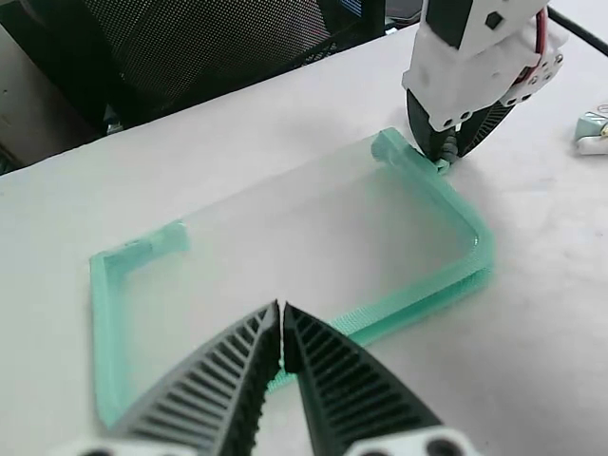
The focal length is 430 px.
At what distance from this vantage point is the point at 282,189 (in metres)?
0.327

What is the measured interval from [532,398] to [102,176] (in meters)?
0.383

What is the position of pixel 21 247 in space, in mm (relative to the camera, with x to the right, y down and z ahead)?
(-241, 14, 366)

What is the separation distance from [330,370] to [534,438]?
139mm

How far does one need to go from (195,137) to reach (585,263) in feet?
1.075

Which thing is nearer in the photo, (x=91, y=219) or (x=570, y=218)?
(x=570, y=218)

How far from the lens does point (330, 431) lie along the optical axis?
8.5 centimetres

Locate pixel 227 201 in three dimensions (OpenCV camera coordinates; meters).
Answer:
(-0.060, -0.022, 0.331)

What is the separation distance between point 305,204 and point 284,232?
28 millimetres

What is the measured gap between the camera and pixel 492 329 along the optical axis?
22.5 cm

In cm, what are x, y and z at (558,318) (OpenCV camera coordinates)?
(12.8, 4.5, 21.9)

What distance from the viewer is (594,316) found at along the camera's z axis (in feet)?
0.704

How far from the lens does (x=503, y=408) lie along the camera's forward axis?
7.81 inches

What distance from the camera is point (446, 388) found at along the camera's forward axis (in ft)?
0.694

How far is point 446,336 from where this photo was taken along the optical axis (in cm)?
22.9

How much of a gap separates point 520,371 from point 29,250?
1.213 ft

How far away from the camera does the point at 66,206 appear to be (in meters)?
0.387

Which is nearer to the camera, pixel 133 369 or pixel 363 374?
pixel 363 374

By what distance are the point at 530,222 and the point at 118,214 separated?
30.8 cm

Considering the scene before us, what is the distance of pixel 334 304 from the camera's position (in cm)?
25.1

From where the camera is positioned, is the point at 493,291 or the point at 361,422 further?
the point at 493,291

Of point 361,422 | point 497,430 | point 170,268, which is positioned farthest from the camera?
point 170,268

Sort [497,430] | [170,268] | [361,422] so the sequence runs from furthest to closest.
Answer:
[170,268]
[497,430]
[361,422]
